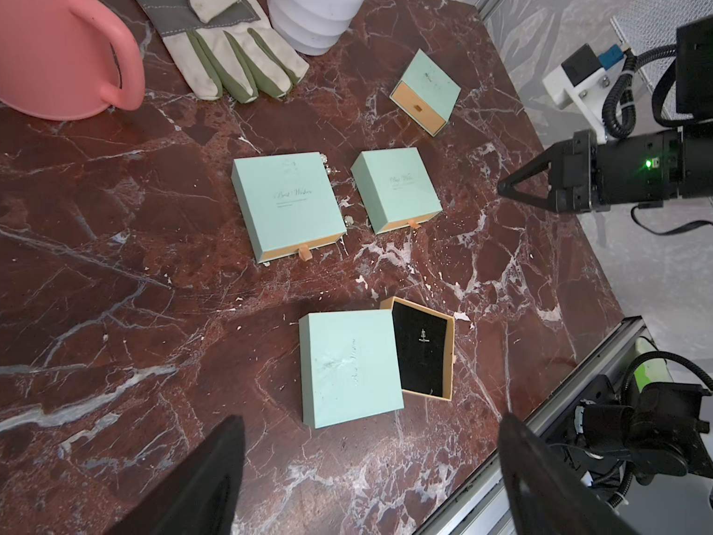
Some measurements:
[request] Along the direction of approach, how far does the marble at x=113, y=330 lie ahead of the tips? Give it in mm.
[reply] 137 mm ahead.
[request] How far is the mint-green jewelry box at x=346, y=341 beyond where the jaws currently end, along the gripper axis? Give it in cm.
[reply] 17.2 cm from the fingertips.
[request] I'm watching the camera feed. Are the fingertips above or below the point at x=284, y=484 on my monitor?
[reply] In the camera image, the fingertips are above the point at x=284, y=484.
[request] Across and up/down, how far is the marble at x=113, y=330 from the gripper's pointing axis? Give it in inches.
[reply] In the gripper frame, pointing the fingers straight at the marble at x=113, y=330 calls for a shift of 8.2 in left and 3.0 in down.
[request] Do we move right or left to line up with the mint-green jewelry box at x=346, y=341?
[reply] Left, I think.
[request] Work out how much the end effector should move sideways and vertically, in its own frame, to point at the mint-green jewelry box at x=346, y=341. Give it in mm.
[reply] Move the gripper 23 mm left and 119 mm down.
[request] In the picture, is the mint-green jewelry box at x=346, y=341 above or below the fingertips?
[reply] The mint-green jewelry box at x=346, y=341 appears above the fingertips in the picture.
